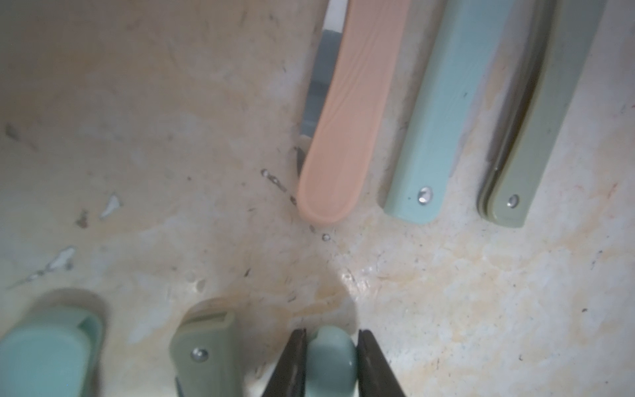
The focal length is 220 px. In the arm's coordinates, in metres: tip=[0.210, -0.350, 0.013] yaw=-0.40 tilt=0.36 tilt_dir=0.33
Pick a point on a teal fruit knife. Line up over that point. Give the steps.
Teal fruit knife: pixel (329, 364)
Going straight down, the gripper lands at: (323, 332)
Offset right in the image ≈ -0.002 m
Offset up in the image ≈ 0.002 m
Image right, in the arm's axes = (cos(yaw), sin(yaw)) = (cos(-0.40), sin(-0.40)) = (0.921, -0.389)
Image up, in the arm's axes = (-sin(yaw), cos(yaw)) = (0.389, 0.921)
Move = offset right × image right + offset up × image up = -0.002 × (0.921, -0.389) + 0.002 × (0.389, 0.921) = (-0.001, 0.003) m
Target = tip + move = (0.210, -0.350) + (-0.001, 0.003) = (0.209, -0.347) m
Length of the move = √((-0.001)² + 0.003²) = 0.003 m
Lined up already (within 0.02 m)? 0.003 < 0.02, so yes
